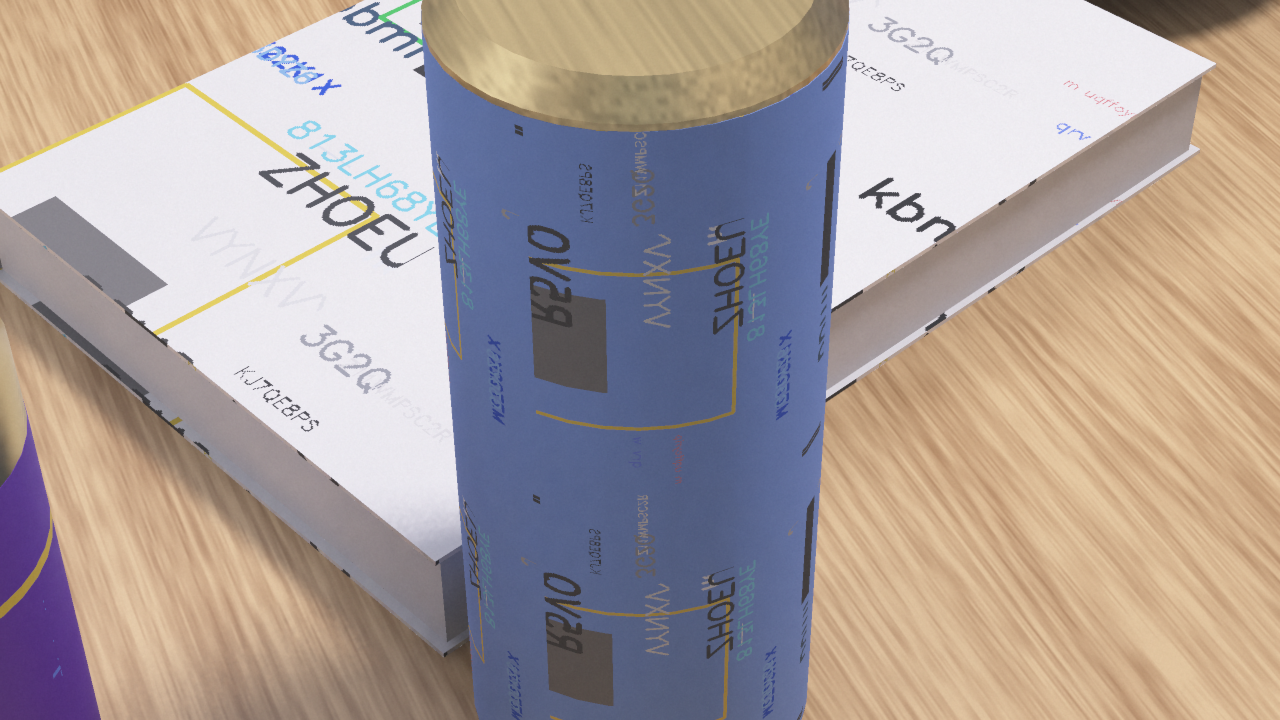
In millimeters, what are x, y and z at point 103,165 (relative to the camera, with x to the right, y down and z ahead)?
(-104, -38, 441)

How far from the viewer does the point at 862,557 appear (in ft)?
1.278

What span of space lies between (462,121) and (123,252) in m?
0.165

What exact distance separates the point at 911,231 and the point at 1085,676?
9.5 centimetres

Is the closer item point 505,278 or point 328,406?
point 505,278

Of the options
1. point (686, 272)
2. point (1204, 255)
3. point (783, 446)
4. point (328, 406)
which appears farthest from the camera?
point (1204, 255)

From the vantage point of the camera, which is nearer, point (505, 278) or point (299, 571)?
point (505, 278)

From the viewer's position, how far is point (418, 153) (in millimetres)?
443

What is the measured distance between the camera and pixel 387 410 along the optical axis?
15.17 inches

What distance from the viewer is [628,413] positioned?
289mm

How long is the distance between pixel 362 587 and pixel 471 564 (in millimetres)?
60

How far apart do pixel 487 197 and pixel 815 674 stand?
0.126 meters

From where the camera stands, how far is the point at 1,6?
0.528m

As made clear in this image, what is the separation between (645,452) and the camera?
0.294 metres

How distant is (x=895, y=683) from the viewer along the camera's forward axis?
1.206 ft

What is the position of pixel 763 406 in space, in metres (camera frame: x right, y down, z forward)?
(0.016, 0.006, 0.296)

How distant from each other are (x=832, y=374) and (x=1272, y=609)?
90 millimetres

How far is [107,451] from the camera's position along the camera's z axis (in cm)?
41.1

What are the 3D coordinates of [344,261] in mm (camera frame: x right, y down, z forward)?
(-54, -18, 417)

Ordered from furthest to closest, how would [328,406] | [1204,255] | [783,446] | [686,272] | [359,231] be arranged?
1. [1204,255]
2. [359,231]
3. [328,406]
4. [783,446]
5. [686,272]

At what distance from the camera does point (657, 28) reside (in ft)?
0.882

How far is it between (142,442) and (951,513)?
146 millimetres

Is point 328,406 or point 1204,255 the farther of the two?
point 1204,255
